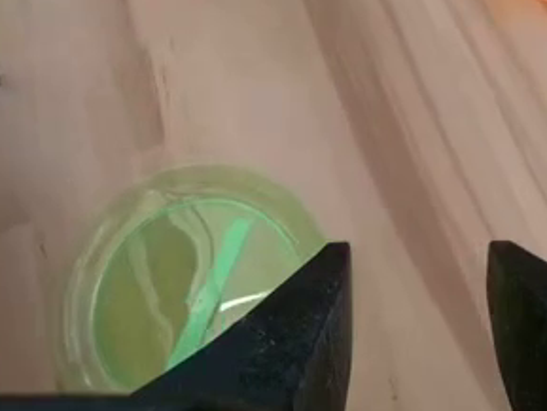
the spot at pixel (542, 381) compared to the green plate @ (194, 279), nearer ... The spot at pixel (542, 381).
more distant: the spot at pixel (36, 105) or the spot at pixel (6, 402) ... The spot at pixel (36, 105).
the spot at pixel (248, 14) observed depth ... 412 mm.
